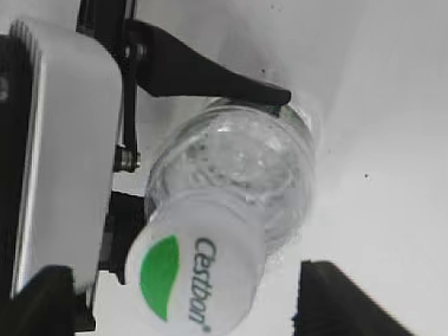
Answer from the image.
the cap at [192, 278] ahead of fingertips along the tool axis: 13 mm
